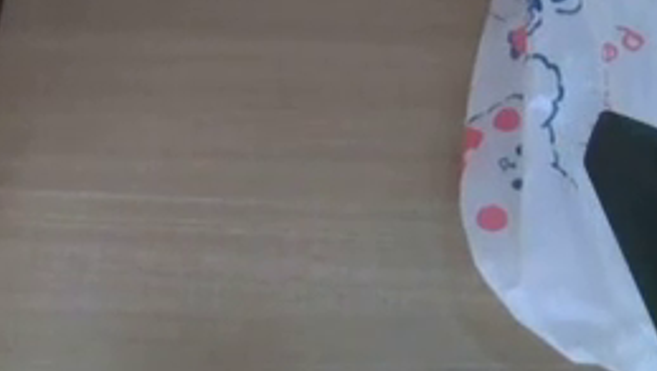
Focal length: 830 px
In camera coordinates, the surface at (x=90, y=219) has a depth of 467 millimetres.
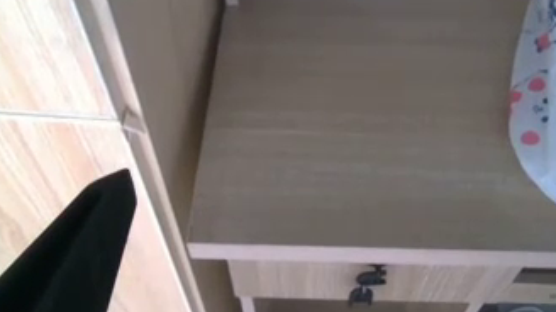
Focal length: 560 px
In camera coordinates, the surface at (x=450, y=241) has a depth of 466 millimetres.
